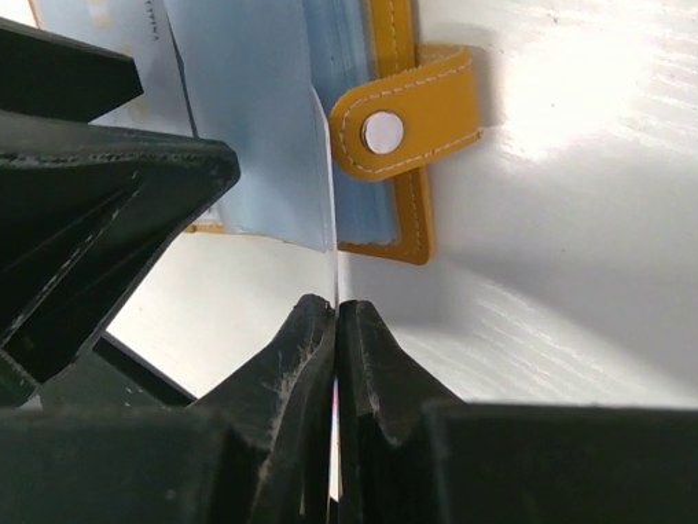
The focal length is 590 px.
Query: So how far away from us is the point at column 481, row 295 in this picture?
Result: About 169 mm
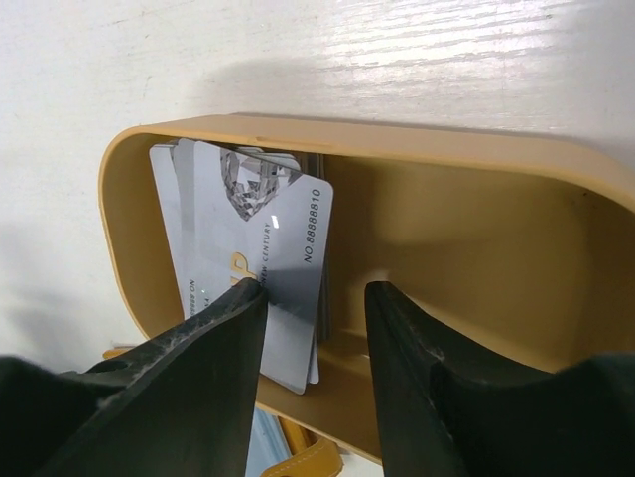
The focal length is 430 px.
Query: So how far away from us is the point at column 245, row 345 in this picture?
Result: About 109 mm
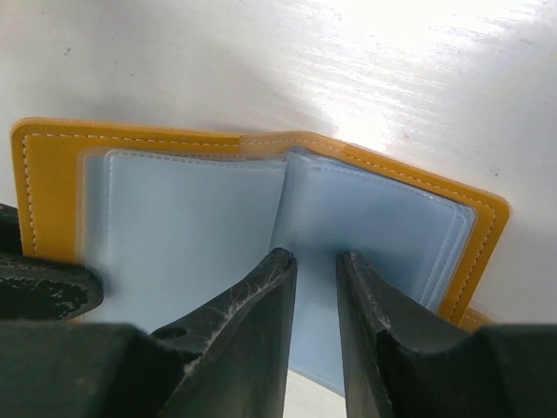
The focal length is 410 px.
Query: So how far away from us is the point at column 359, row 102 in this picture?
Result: About 137 mm
